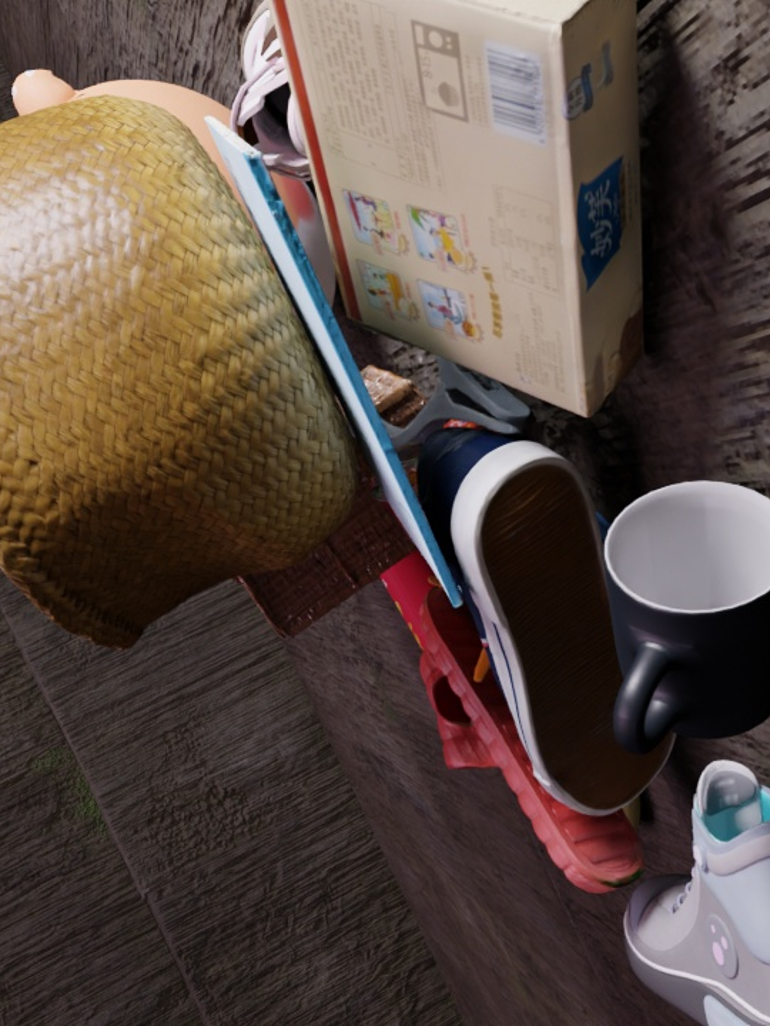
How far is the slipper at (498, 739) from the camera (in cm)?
88.3
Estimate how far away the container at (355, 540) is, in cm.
100.1
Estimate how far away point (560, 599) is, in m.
0.726
